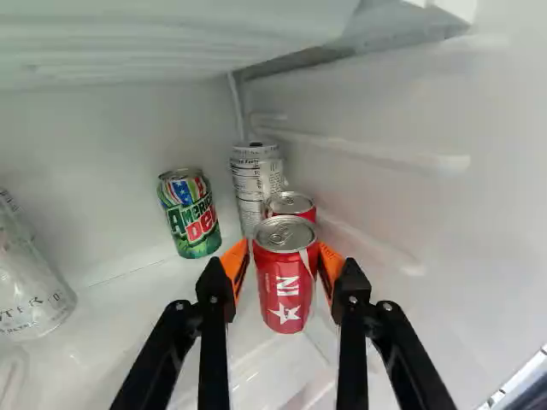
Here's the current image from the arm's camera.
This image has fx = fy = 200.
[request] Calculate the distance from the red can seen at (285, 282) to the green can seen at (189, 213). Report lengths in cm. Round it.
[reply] Approximately 16 cm.
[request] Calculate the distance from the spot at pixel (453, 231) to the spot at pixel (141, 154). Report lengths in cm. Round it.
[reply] Approximately 33 cm.
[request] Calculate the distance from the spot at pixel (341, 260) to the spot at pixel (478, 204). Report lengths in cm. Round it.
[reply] Approximately 9 cm.
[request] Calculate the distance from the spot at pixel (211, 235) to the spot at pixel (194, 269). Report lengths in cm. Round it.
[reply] Approximately 6 cm.
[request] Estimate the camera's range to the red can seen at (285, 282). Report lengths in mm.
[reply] Around 168 mm.
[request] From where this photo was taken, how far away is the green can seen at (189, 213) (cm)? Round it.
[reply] The green can seen at (189, 213) sits about 26 cm away.
